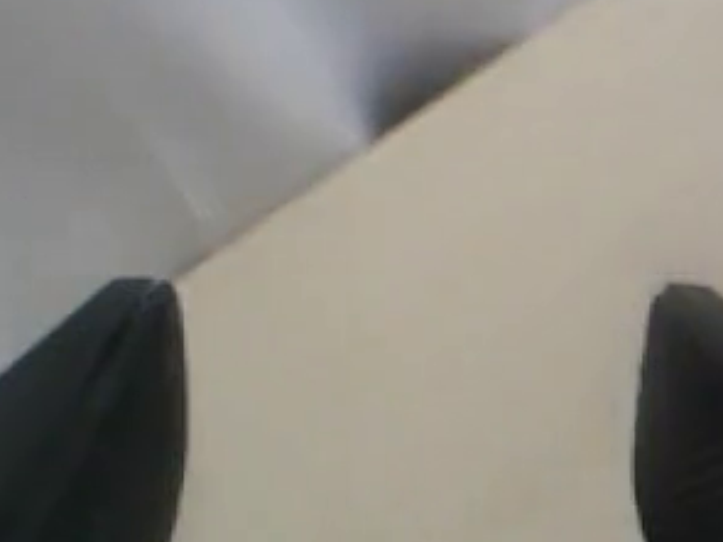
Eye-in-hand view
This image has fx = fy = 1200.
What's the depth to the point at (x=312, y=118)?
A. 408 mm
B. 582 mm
A
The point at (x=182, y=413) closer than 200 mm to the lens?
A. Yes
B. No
A
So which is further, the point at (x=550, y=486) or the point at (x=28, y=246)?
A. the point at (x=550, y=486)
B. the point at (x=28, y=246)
B
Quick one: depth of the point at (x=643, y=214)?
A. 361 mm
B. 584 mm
A
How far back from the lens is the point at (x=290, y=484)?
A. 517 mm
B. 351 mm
B
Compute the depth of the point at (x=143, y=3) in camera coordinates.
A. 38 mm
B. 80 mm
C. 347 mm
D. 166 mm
C
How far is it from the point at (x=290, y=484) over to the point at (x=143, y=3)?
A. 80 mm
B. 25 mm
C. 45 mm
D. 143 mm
D
